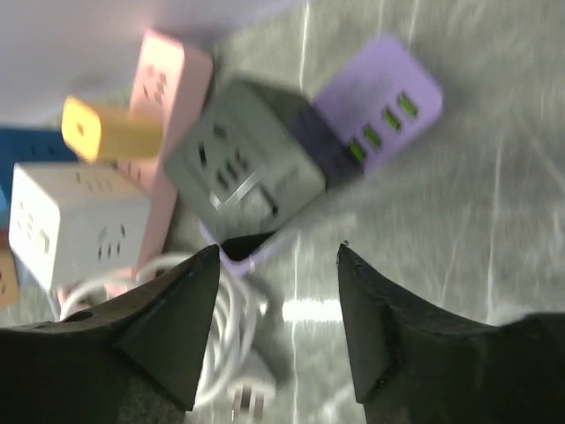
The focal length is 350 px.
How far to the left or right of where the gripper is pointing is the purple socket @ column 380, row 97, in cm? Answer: Right 4.9 cm
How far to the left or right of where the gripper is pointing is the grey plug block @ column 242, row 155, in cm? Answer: Left 1.3 cm
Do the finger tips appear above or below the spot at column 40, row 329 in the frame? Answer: Above
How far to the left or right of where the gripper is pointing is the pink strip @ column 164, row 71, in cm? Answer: Left 7.5 cm
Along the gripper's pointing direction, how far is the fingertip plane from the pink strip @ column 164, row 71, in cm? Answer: 12.7 cm
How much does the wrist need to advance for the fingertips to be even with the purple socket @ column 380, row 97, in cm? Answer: 6.8 cm
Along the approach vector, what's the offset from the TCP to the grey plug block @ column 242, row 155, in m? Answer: 0.022 m
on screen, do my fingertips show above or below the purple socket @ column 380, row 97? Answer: Below
